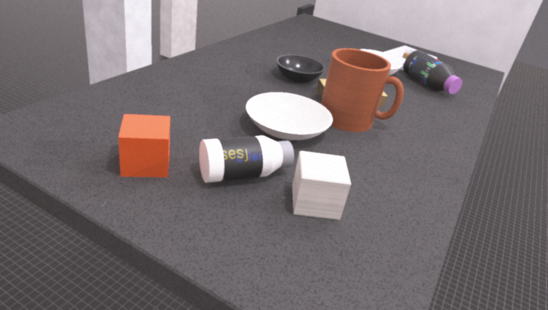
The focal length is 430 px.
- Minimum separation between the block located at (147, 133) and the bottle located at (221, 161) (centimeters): 3.2
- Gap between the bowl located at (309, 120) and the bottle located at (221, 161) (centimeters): 2.8
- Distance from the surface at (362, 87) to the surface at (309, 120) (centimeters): 8.6
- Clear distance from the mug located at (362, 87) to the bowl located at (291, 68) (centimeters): 6.3
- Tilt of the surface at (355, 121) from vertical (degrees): 1
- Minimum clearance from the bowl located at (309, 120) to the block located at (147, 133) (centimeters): 10.9
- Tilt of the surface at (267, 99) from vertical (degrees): 33
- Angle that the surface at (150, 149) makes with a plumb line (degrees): 0
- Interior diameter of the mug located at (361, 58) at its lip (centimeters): 7.2
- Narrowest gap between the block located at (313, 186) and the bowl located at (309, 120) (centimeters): 7.2
